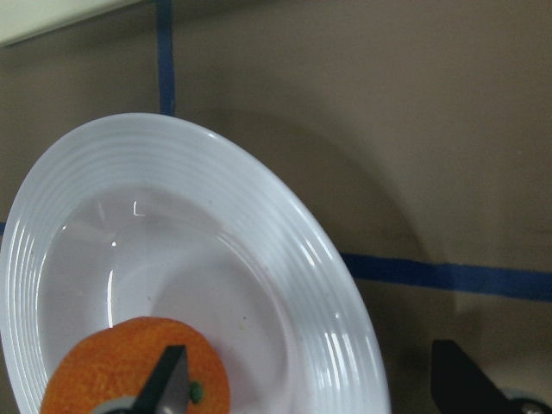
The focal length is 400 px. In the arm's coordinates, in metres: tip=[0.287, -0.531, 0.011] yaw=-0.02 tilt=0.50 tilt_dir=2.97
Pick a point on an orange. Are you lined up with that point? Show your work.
Orange: pixel (109, 366)
Spot straight below the gripper: (307, 351)
Gap right in the image ≈ -0.062 m
Gap up in the image ≈ 0.001 m
Image right, in the arm's axes = (cos(yaw), sin(yaw)) = (cos(-0.02), sin(-0.02)) = (1.000, -0.020)
Image up, in the arm's axes = (-sin(yaw), cos(yaw)) = (0.020, 1.000)
Move = gap right × image right + gap up × image up = -0.062 × (1.000, -0.020) + 0.001 × (0.020, 1.000) = (-0.062, 0.002) m
Goal = tip + move = (0.287, -0.531) + (-0.062, 0.002) = (0.225, -0.529) m
Length of the move = √((-0.062)² + 0.002²) = 0.062 m
Lined up (within 0.02 m)? 0.062 ≥ 0.02, so no
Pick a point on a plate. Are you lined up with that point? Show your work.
Plate: pixel (144, 215)
Spot straight below the gripper: (307, 351)
Gap right in the image ≈ -0.081 m
Gap up in the image ≈ 0.055 m
Image right, in the arm's axes = (cos(yaw), sin(yaw)) = (cos(-0.02), sin(-0.02)) = (1.000, -0.020)
Image up, in the arm's axes = (-sin(yaw), cos(yaw)) = (0.020, 1.000)
Move = gap right × image right + gap up × image up = -0.081 × (1.000, -0.020) + 0.055 × (0.020, 1.000) = (-0.080, 0.057) m
Goal = tip + move = (0.287, -0.531) + (-0.080, 0.057) = (0.207, -0.474) m
Length of the move = √((-0.080)² + 0.057²) = 0.098 m
Lined up (within 0.02 m)? 0.098 ≥ 0.02, so no
